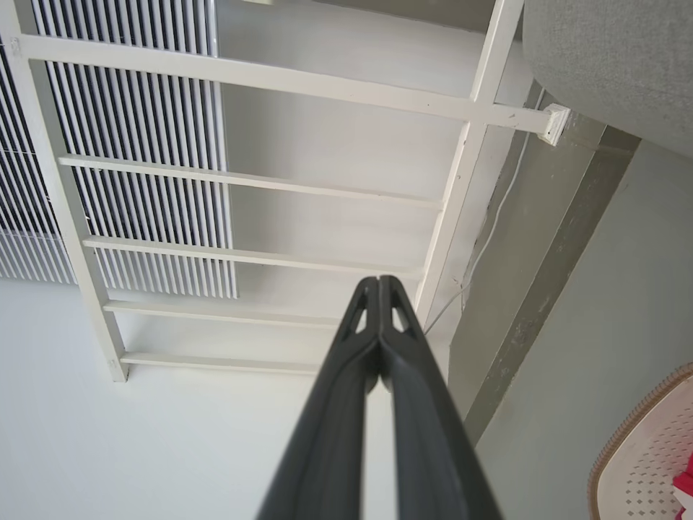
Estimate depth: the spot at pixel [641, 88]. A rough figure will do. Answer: approximately 20 centimetres
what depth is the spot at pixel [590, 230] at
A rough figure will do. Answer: approximately 63 centimetres
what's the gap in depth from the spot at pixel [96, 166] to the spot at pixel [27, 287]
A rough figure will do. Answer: approximately 42 centimetres
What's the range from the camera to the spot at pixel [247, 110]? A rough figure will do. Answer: approximately 92 centimetres
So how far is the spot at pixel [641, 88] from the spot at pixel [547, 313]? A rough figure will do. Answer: approximately 65 centimetres
